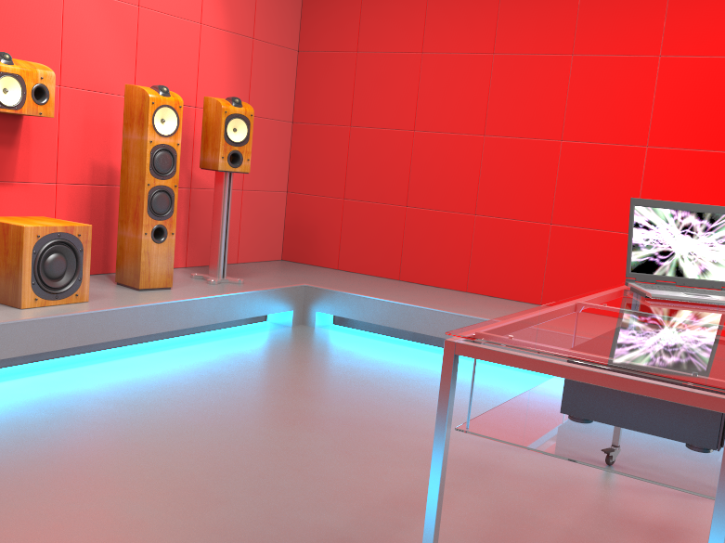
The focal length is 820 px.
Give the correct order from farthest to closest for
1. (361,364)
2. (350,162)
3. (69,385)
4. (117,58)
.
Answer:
(350,162)
(117,58)
(361,364)
(69,385)

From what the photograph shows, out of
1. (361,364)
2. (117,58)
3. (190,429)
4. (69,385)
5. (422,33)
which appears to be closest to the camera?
(190,429)

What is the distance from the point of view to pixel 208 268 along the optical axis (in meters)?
5.28

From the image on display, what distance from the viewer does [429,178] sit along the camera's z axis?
17.7 feet

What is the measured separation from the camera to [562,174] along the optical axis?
493 centimetres

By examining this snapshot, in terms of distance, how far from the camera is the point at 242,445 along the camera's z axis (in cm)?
285

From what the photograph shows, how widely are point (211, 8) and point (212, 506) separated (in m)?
3.62

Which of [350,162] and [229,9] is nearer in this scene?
[229,9]

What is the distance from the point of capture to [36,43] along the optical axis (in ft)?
13.5

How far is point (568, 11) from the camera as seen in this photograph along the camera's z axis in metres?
4.86

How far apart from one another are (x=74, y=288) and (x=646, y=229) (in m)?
2.49

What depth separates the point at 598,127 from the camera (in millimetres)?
4804

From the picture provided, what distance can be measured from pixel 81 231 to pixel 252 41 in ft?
7.39

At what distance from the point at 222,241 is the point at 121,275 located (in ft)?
2.11

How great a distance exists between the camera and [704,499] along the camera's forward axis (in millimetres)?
2739

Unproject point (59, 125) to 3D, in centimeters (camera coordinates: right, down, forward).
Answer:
(-157, -75, 429)

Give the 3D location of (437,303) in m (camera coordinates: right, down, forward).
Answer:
(0.43, 0.19, 4.73)

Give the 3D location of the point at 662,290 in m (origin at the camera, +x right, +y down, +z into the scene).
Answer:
(0.91, 0.06, 2.49)

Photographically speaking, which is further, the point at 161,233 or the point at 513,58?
the point at 513,58

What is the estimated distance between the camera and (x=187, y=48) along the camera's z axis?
16.3 feet

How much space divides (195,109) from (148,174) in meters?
1.07

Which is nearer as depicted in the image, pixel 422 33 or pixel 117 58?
pixel 117 58

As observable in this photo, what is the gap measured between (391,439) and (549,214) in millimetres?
2394
